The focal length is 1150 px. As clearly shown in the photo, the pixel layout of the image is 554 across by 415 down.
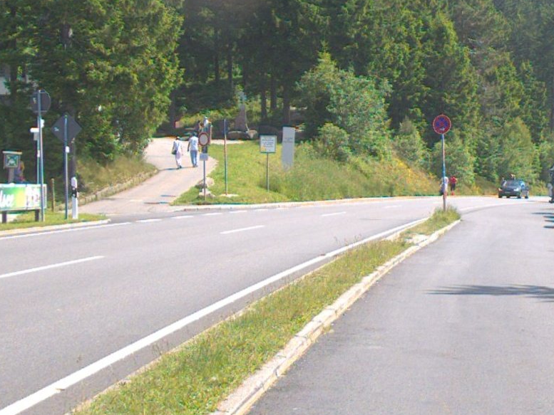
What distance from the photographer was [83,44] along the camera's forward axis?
49320mm

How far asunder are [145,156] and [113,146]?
6.83m

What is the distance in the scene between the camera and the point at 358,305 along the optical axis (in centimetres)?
1301

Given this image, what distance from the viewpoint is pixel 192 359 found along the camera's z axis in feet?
27.7

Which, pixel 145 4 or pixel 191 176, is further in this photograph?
pixel 191 176

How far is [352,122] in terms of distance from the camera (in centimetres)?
7899

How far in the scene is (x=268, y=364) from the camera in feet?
28.2

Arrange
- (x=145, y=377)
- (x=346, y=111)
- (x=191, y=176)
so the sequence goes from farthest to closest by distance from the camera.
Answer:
1. (x=346, y=111)
2. (x=191, y=176)
3. (x=145, y=377)

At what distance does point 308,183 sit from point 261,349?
175ft

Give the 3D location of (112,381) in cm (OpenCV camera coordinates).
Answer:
(-114, 116, 826)

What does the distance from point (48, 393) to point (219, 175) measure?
51.3 meters

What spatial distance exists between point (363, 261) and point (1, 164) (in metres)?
34.9

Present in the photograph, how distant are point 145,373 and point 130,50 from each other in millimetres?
41367

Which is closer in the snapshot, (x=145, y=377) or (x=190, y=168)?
(x=145, y=377)

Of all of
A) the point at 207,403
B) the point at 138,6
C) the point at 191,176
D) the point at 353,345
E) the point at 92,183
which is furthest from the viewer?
the point at 191,176

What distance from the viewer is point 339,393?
7.99 m

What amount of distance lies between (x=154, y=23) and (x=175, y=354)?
4048 cm

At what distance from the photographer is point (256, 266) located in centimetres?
1805

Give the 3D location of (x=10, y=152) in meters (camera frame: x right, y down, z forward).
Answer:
(-10.69, -2.13, 47.92)

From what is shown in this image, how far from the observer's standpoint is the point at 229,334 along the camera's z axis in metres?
9.61

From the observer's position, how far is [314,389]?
26.4 ft

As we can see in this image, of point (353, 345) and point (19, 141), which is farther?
point (19, 141)

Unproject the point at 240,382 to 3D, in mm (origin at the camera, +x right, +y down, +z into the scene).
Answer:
(-233, 1098, 7708)
